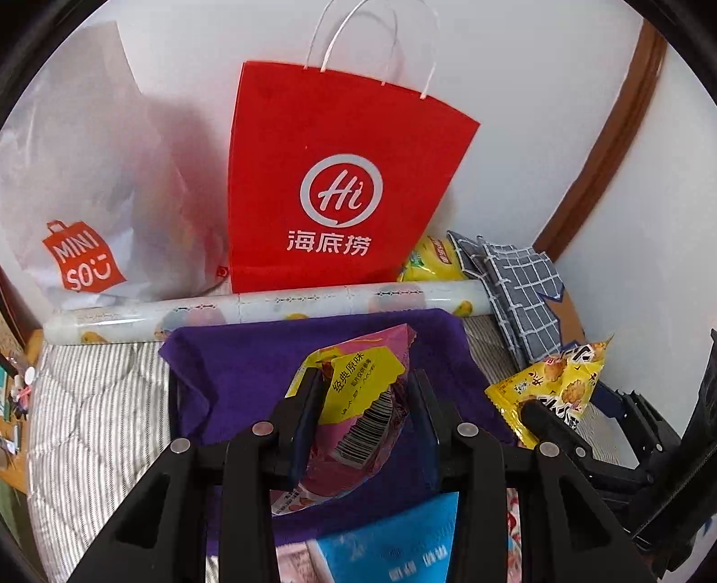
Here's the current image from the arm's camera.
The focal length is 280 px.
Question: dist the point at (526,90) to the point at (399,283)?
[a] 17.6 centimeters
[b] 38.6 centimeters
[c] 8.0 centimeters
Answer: [b] 38.6 centimeters

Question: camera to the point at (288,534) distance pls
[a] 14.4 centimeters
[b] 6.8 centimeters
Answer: [a] 14.4 centimeters

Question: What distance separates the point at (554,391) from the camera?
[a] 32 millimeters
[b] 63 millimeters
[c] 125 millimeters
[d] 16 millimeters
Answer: [c] 125 millimeters

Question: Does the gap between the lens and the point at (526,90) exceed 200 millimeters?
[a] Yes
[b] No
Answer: [a] Yes

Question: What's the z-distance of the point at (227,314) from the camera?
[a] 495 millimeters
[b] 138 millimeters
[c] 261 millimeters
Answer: [c] 261 millimeters

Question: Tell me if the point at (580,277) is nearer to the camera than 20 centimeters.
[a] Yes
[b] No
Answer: [b] No

